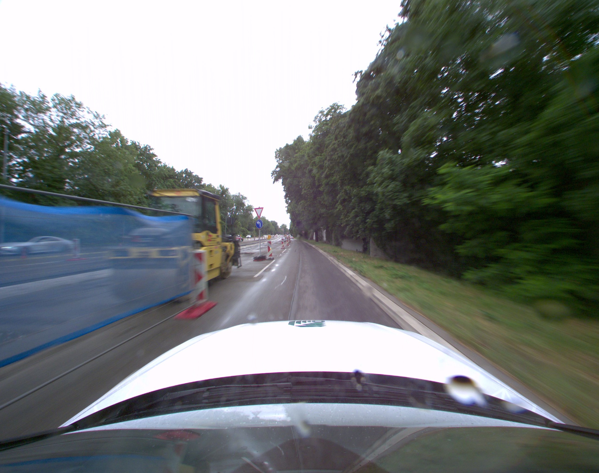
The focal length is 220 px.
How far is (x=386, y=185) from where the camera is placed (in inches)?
351

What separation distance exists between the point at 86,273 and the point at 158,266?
3.88 ft

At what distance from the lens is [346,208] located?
54.9 ft

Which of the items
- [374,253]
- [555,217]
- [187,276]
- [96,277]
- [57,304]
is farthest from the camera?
[374,253]

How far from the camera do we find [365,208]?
12667 millimetres

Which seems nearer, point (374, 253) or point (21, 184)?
point (374, 253)

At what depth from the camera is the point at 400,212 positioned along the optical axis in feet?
34.3

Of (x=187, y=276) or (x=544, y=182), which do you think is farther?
(x=544, y=182)

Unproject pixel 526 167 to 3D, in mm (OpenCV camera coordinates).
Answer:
(4813, -1455, 4847)

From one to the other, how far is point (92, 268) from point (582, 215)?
7788mm

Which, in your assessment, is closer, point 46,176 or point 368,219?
point 368,219

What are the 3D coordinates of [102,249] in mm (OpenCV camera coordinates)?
(-2561, 180, 2857)

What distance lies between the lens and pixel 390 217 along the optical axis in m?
11.4

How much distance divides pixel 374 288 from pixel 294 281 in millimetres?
2772

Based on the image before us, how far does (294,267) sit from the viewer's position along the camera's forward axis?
1090cm

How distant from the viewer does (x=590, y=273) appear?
4.81 meters

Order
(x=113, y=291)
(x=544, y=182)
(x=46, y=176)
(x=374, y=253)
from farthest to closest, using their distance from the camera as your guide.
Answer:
(x=46, y=176) → (x=374, y=253) → (x=544, y=182) → (x=113, y=291)

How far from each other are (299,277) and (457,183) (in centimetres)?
572

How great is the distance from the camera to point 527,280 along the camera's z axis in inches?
187

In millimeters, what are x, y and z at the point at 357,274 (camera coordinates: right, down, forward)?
(1941, 1391, 8021)

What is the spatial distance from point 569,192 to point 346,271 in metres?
6.19

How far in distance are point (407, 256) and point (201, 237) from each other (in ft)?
43.8

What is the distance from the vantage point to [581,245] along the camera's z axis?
5398mm
